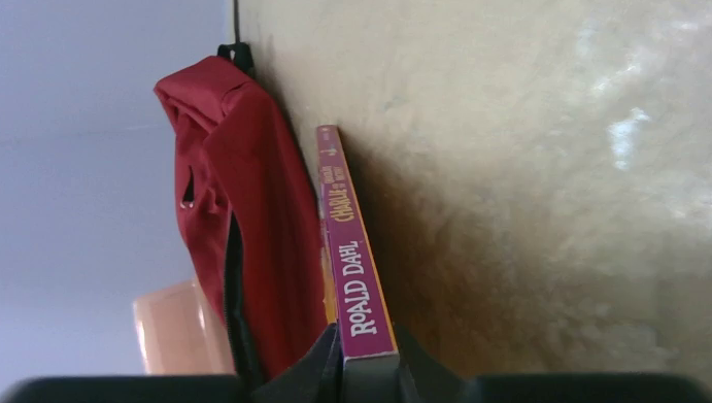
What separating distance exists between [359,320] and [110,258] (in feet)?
3.000

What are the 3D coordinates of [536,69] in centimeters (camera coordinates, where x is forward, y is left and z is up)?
(11.2, -4.6, 3.4)

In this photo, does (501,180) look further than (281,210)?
No

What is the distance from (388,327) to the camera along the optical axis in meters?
0.109

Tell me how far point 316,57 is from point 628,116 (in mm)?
221

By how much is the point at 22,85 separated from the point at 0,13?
18.2 centimetres

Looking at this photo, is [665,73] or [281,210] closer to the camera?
[665,73]

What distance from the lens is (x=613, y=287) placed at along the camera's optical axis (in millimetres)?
101

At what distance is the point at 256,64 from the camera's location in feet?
1.611

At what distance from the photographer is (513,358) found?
14.4cm

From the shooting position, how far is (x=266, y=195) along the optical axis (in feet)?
1.129

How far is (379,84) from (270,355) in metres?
0.205

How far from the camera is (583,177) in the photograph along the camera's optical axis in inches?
4.10

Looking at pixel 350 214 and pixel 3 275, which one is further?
pixel 3 275

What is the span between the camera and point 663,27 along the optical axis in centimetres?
8.1

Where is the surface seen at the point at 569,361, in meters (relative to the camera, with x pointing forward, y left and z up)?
(0.120, -0.059, -0.044)

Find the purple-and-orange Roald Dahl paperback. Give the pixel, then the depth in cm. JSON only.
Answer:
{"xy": [354, 272], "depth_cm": 13.1}

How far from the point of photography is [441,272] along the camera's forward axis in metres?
0.182
